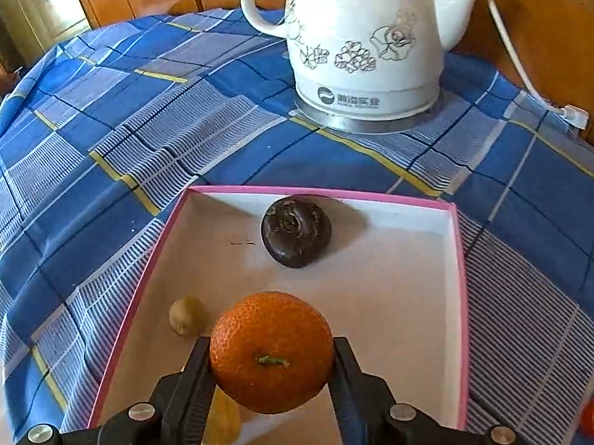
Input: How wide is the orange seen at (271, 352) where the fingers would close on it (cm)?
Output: Close to 3.9 cm.
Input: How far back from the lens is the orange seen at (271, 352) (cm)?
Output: 10.1 cm or so.
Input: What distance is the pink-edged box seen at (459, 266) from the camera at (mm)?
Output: The depth is 174 mm.
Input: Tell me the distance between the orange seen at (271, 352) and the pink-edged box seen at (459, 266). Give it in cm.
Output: The distance is about 13.0 cm.
